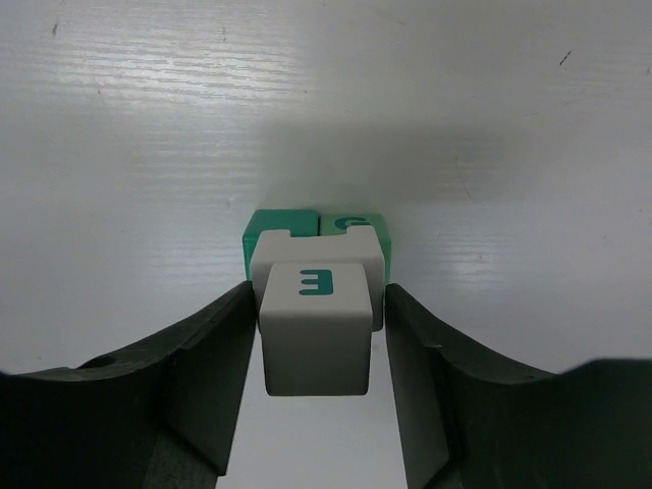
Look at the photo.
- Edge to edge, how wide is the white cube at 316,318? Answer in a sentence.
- I'd put it at 2.9 cm.
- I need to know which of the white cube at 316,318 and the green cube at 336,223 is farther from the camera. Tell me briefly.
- the green cube
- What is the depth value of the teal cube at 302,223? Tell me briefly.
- Roughly 17.1 cm.
